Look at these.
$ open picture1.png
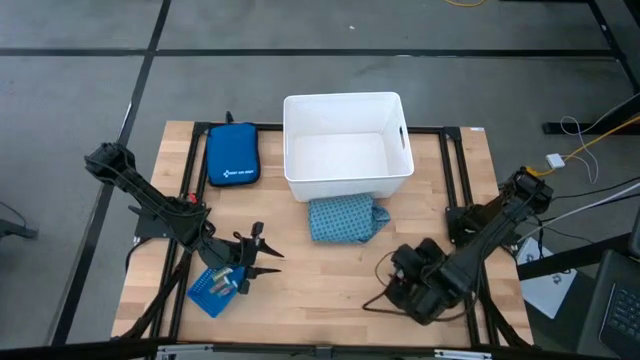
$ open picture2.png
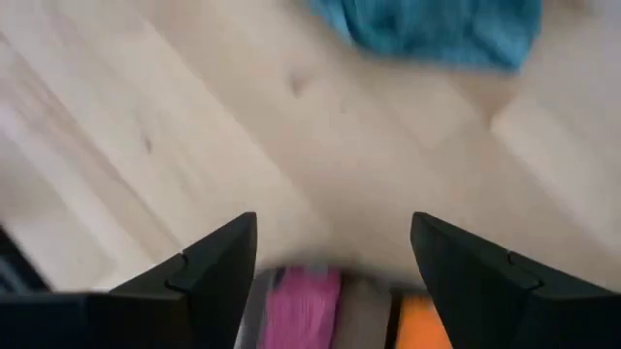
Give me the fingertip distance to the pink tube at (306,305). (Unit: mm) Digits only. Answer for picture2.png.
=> 129
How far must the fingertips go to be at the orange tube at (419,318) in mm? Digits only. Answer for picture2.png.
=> 150
